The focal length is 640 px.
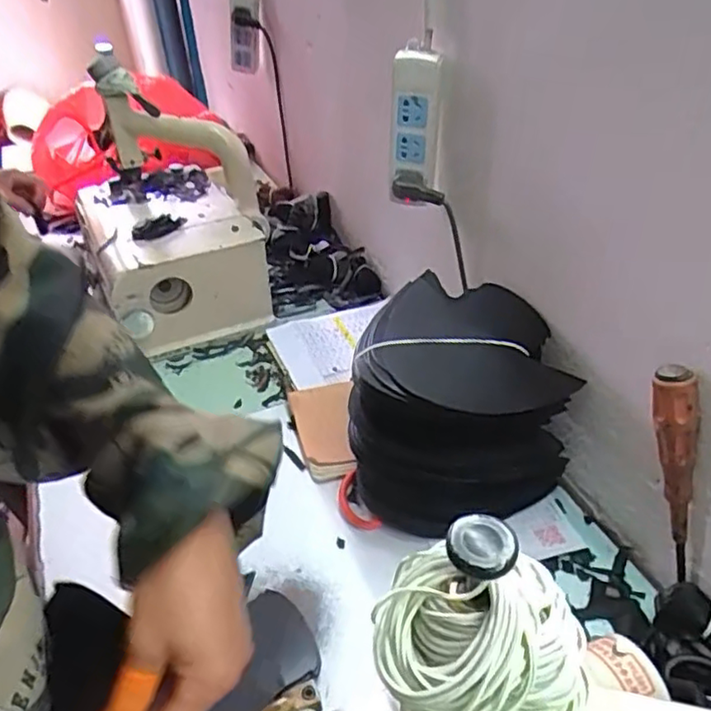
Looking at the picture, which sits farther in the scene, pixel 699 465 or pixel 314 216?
pixel 314 216

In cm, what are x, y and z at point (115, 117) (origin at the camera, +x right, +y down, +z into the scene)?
(-34.7, -34.3, 91.8)

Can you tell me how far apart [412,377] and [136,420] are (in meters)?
0.26

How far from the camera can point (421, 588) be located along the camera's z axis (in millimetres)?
225

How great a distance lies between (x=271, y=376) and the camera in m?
0.85

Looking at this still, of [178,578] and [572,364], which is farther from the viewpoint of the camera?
[572,364]

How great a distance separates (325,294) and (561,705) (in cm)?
81.8

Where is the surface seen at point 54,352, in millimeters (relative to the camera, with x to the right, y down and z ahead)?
(-171, -2, 361)

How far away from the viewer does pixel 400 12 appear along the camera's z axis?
618mm

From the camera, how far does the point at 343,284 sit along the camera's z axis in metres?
1.01

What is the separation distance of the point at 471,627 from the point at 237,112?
143.5 centimetres

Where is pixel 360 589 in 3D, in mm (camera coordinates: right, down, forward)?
(4, 221, 600)

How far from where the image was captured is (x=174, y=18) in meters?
2.28

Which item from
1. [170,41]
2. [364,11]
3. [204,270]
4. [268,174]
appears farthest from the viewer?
[170,41]

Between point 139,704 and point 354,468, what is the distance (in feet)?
1.25

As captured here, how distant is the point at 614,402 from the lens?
598 millimetres

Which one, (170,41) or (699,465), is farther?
(170,41)

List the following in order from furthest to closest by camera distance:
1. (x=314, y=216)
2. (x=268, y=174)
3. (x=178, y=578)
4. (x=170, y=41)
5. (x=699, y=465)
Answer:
(x=170, y=41) → (x=268, y=174) → (x=314, y=216) → (x=699, y=465) → (x=178, y=578)

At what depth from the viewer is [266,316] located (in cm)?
92.5

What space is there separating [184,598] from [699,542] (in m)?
0.44

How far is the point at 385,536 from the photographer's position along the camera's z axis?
2.083ft

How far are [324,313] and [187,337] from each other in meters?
0.21

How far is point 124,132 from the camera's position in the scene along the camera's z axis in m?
0.93
